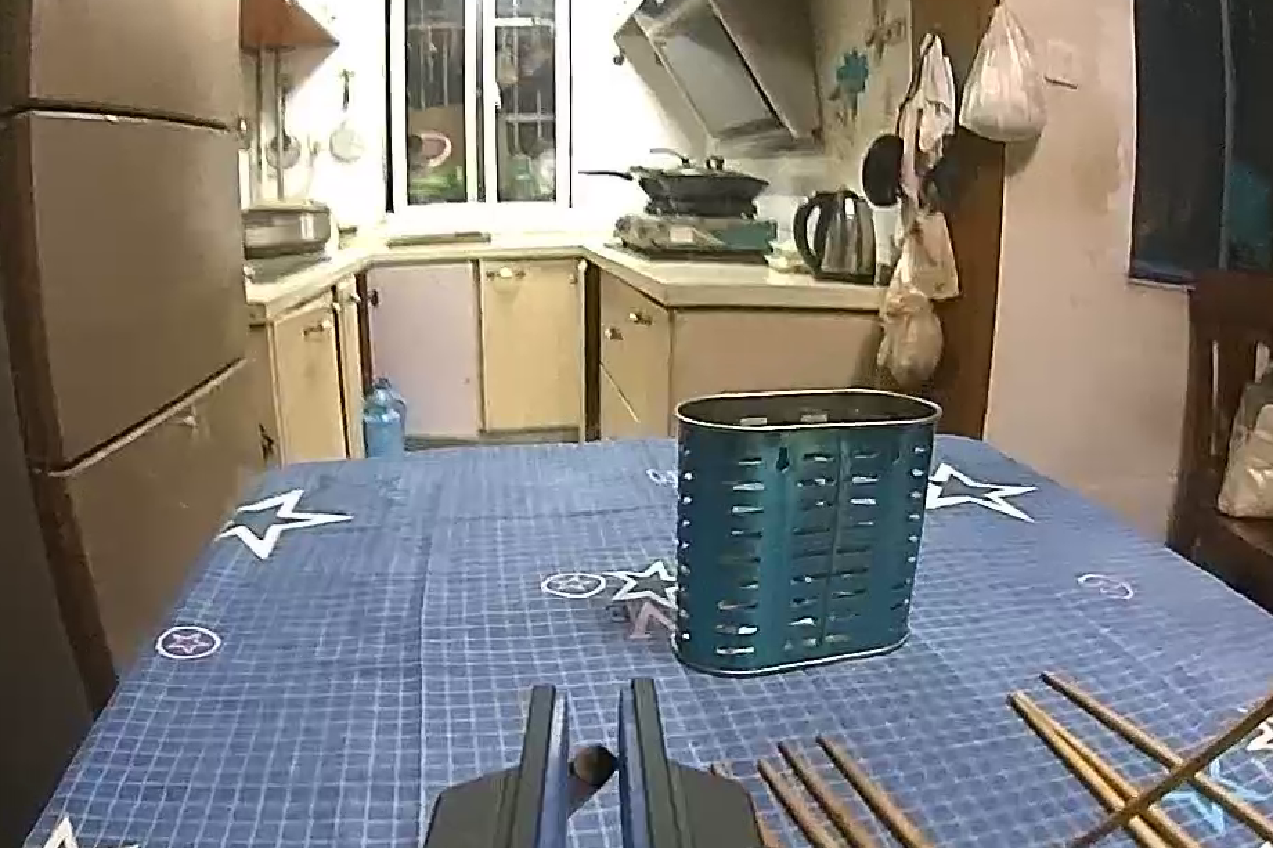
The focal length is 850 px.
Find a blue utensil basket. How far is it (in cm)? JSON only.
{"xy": [800, 497], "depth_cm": 43.2}
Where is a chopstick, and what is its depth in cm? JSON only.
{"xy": [1046, 728], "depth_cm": 39.0}
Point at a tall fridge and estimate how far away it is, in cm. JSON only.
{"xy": [39, 509], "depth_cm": 72.4}
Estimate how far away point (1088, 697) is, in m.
0.408
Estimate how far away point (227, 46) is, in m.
1.015
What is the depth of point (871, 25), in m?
1.758
